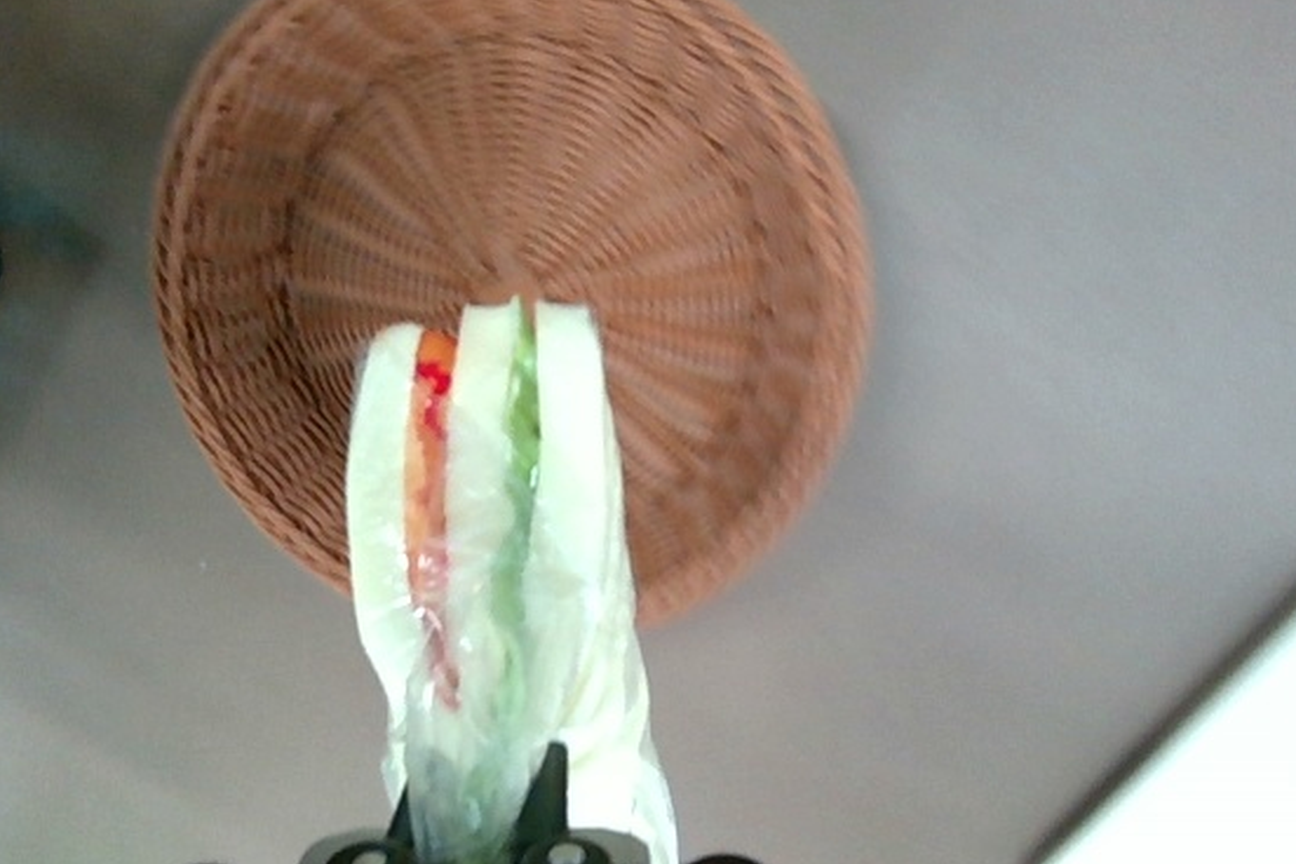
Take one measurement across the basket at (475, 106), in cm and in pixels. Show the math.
Physical size ≈ 28.7 cm
Edges: (157, 218), (869, 302)
Apparent size = √((869 - 157)² + (302 - 218)²) = 717 px
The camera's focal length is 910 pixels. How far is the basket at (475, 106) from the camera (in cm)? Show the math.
Depth = focal length · physical size / apparent size = 910 · 28.7 / 717 = 36.4 cm
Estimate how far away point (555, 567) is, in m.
0.17
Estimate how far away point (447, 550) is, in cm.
16.9
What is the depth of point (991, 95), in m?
0.37
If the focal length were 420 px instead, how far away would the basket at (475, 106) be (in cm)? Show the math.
Depth = focal length · physical size / apparent size = 420 · 28.7 / 717 = 16.8 cm
